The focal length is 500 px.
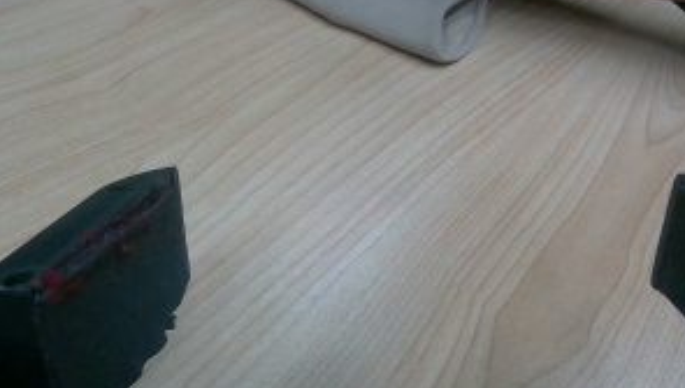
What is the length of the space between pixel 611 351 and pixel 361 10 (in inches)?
7.05

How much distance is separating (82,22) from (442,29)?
0.167 meters

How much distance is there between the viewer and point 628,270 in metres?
0.147

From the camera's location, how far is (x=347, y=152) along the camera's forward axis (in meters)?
0.180

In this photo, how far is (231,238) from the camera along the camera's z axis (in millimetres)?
152

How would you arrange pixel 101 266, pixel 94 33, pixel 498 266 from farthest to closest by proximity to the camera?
pixel 94 33 > pixel 498 266 > pixel 101 266

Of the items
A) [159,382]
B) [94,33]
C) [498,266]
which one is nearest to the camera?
[159,382]

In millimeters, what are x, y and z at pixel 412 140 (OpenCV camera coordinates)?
(26, -20, 186)

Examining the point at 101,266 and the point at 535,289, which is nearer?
the point at 101,266

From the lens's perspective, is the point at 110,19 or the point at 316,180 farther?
the point at 110,19

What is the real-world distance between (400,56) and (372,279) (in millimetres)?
119

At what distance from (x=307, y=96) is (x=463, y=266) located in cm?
9.5

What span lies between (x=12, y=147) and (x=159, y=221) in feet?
0.423

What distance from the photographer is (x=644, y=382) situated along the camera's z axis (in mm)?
124

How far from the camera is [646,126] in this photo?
0.644ft

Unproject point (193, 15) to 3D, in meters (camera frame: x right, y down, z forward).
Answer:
(-0.071, -0.087, 0.244)

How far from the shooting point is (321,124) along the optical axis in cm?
19.0

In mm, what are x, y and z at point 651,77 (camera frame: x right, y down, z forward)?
(143, -54, 222)

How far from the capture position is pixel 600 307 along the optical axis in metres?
0.138

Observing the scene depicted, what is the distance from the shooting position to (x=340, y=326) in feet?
0.438

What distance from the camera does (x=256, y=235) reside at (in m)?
0.153

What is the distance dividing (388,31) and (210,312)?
152 mm

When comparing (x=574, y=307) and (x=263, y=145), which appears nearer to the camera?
(x=574, y=307)
